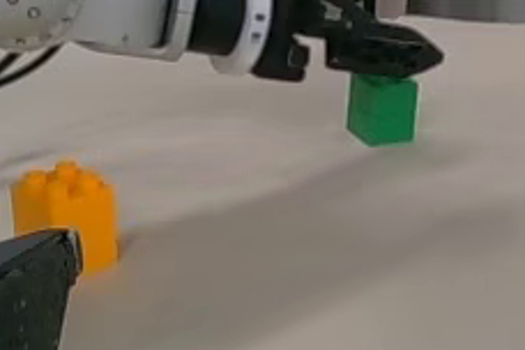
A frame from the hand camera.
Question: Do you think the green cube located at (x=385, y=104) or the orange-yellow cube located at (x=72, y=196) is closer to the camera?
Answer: The orange-yellow cube

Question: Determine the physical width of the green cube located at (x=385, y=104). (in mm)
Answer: 40 millimeters

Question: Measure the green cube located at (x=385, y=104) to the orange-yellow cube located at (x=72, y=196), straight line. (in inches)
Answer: 9.0 inches

